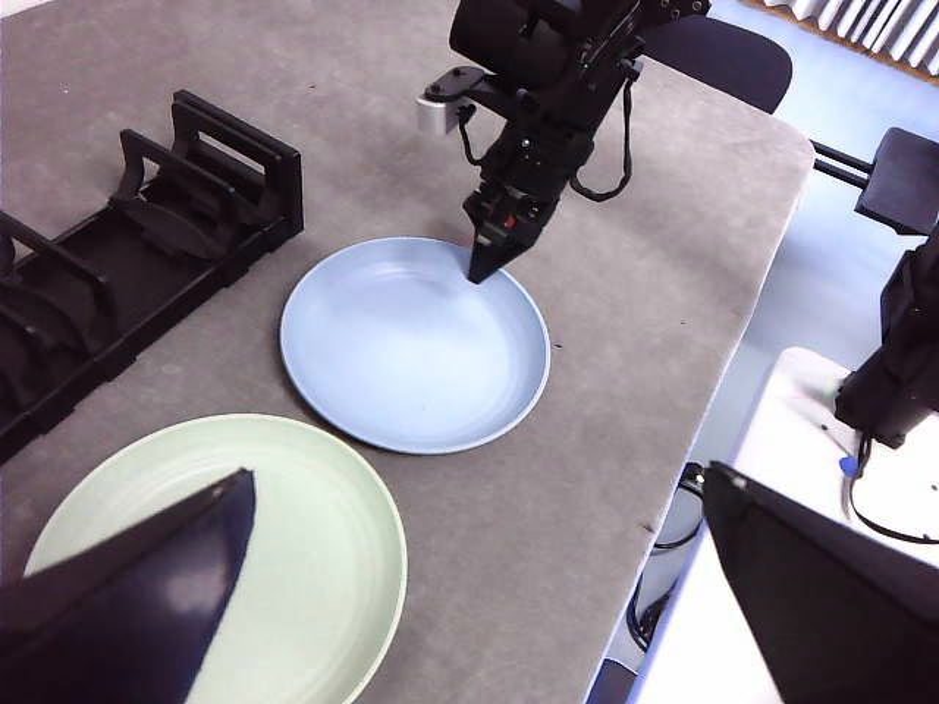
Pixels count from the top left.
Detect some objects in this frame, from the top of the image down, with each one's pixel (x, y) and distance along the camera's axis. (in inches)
black chair: [744, 65], 64.0 in
black chair: [900, 188], 58.0 in
black dish rack: [184, 222], 20.8 in
light blue plate: [389, 341], 20.4 in
light green plate: [314, 609], 15.2 in

